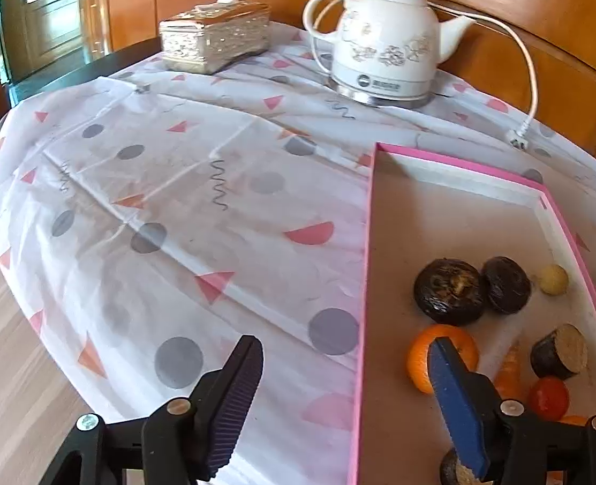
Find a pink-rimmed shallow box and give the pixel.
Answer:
(372,255)

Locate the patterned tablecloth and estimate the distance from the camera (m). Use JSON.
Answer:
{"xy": [186, 202], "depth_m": 0.258}

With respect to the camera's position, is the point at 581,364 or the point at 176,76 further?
the point at 176,76

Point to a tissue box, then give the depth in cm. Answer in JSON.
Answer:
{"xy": [216, 36], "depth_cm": 42.5}

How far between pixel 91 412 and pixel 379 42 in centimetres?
46.5

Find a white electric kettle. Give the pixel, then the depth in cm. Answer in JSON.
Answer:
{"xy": [384, 41], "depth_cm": 34.0}

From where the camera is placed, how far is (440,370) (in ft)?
0.302

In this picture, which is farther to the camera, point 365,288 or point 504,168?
point 504,168

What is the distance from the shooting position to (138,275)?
0.206 metres

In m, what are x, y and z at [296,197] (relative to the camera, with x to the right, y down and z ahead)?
(-0.002, -0.037, 0.268)

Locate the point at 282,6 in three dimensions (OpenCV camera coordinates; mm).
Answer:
(-50, -487, 554)

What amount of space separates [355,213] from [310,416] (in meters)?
0.159

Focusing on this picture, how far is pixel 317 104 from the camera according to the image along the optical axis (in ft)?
1.233

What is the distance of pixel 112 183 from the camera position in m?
0.274

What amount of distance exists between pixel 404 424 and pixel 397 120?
0.321 m

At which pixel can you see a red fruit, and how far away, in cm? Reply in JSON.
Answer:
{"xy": [550, 396], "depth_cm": 13.1}

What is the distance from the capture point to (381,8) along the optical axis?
1.069 ft

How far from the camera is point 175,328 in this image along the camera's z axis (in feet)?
0.602

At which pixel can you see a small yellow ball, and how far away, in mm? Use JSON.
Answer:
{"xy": [553, 280], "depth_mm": 196}

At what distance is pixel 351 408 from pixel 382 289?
0.080 meters

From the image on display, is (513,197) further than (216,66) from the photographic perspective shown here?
No

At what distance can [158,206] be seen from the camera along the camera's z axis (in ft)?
0.832

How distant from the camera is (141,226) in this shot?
9.32 inches
